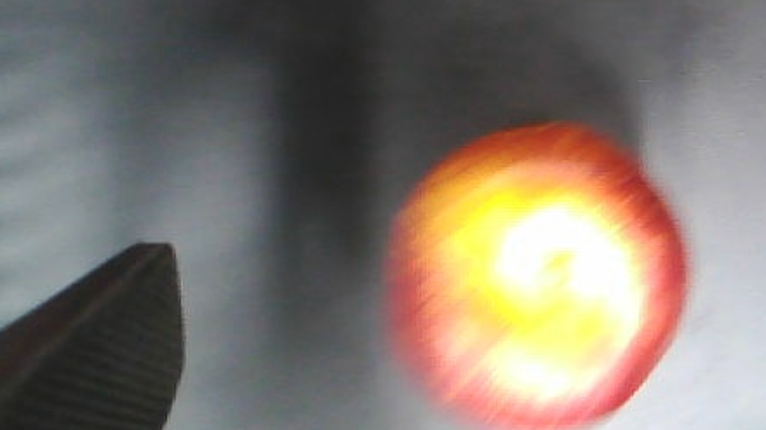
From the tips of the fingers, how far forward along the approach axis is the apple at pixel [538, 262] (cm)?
4.7

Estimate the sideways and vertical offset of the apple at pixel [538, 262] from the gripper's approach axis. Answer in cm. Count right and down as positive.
0.8, 2.1

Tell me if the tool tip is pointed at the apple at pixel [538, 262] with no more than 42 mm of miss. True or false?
true

